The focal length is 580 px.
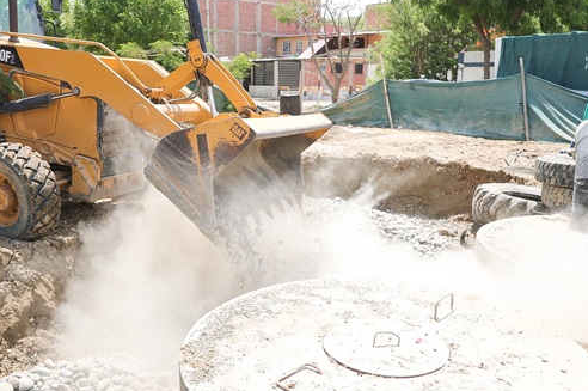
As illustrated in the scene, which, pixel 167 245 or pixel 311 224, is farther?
pixel 311 224

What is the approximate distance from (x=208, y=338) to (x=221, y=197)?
196 centimetres

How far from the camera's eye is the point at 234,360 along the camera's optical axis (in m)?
3.16

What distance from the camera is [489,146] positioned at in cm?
1089

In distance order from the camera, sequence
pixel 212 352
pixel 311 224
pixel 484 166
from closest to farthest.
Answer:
pixel 212 352, pixel 311 224, pixel 484 166

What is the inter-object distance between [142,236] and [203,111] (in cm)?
138

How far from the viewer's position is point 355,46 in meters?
39.8

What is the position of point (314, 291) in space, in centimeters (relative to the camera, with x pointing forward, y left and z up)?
(404, -14, -66)

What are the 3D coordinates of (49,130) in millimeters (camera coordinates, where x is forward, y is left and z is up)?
(5516, 2351, 621)

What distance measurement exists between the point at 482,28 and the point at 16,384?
15.2 meters

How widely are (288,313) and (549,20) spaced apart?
46.2 feet

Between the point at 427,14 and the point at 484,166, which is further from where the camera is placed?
the point at 427,14

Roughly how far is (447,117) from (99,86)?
9249 millimetres

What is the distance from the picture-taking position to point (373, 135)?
1239cm

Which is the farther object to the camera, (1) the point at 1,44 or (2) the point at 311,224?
(2) the point at 311,224

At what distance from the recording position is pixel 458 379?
9.79ft

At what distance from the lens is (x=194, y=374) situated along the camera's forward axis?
119 inches

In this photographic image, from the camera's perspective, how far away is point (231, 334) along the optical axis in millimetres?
3436

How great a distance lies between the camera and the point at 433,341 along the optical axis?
3350mm

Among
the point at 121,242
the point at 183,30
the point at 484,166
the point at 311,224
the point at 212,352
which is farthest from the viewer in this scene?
the point at 183,30

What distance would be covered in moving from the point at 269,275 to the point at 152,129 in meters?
1.72

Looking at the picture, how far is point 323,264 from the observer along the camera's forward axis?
6149mm

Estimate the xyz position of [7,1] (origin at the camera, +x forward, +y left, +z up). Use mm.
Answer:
(6176, 3105, 2098)
